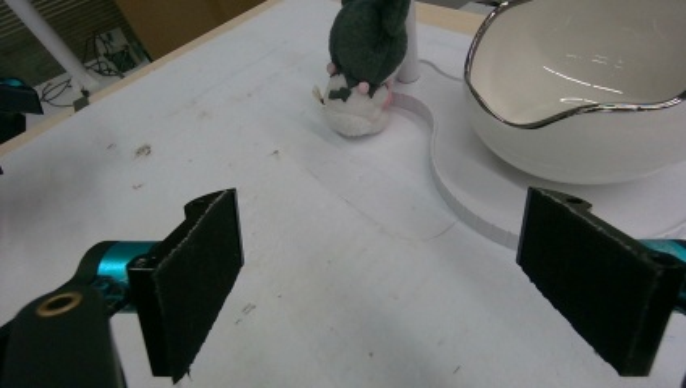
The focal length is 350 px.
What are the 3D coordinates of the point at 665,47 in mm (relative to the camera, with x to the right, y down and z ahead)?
(190, -86, 206)

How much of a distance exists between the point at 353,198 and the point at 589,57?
0.605ft

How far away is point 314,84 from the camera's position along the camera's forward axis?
378mm

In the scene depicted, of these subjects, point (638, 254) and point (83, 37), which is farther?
point (83, 37)

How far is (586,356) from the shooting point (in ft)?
0.551

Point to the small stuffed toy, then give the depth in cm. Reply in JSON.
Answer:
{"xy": [361, 62], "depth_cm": 25.5}

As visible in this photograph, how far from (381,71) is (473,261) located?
150 millimetres

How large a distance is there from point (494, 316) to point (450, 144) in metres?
0.126

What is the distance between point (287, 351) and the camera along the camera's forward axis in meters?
0.197

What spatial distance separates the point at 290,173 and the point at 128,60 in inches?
80.90

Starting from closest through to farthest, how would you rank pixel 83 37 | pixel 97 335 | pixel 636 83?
pixel 97 335, pixel 636 83, pixel 83 37

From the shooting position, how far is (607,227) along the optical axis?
7.5 centimetres

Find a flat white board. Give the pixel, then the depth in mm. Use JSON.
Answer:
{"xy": [478, 194], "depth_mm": 227}

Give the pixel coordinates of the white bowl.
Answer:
[583,104]

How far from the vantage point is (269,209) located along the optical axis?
27.3 centimetres

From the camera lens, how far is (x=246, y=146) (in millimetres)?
332

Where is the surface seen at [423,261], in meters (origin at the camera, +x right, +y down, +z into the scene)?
(0.050, 0.042, 0.217)

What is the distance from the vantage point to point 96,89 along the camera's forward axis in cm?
179.1

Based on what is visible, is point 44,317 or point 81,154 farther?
point 81,154

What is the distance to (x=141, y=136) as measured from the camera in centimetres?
38.7
